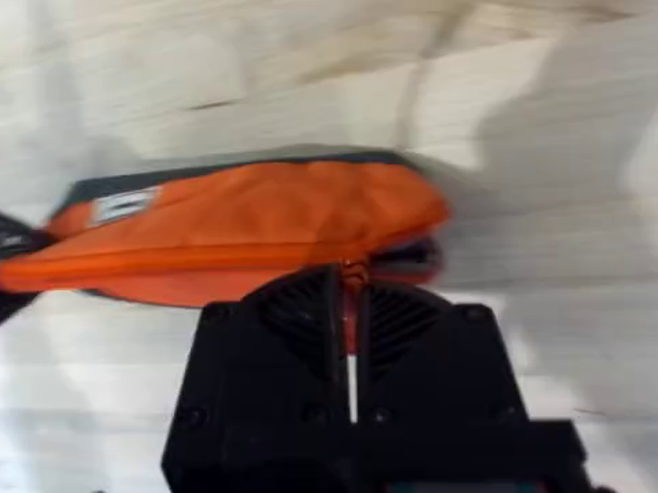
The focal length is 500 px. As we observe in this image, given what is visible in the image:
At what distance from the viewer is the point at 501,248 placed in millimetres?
286

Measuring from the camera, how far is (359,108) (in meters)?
0.289

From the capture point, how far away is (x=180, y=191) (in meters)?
0.267

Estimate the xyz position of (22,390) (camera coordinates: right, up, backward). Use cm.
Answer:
(-27.5, -13.0, -46.1)

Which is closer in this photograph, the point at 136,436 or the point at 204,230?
the point at 204,230

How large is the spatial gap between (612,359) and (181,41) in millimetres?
321

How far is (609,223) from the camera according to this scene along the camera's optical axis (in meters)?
0.263

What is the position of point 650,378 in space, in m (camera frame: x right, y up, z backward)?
(0.183, -0.075, -0.280)

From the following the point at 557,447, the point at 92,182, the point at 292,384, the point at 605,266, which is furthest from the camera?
the point at 92,182

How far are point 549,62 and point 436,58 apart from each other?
0.057 m

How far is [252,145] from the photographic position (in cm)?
31.8

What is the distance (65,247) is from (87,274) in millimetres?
22

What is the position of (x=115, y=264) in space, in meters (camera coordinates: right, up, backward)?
(-0.099, -0.009, -0.236)

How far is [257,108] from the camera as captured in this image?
310mm

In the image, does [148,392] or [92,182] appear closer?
[92,182]

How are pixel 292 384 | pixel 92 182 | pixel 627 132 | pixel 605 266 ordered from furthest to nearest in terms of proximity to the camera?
pixel 92 182 > pixel 605 266 > pixel 627 132 > pixel 292 384

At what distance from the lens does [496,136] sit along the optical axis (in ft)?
0.882

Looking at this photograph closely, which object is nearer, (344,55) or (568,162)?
(568,162)

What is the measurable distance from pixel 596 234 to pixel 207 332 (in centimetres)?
22.1

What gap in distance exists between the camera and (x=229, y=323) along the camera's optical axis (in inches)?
5.57

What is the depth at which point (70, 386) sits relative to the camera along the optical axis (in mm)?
439

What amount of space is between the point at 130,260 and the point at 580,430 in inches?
10.89

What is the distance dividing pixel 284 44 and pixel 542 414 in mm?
273
